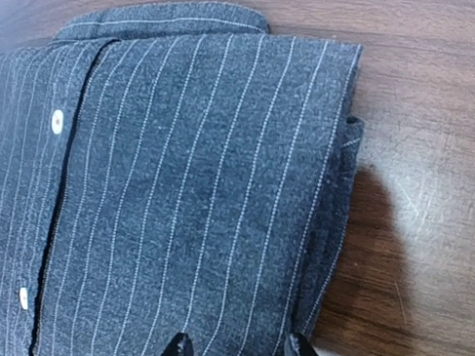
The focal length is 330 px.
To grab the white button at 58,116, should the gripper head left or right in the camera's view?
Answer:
left
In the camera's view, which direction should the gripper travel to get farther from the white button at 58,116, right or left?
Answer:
right
